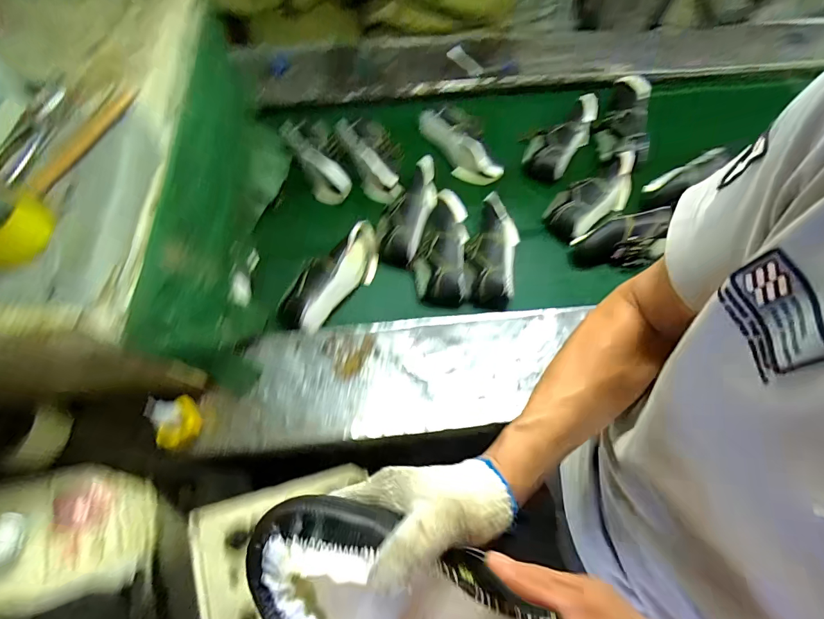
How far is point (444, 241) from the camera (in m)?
0.904
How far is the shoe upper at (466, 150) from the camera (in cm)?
110.3
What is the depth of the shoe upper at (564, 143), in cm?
110.4
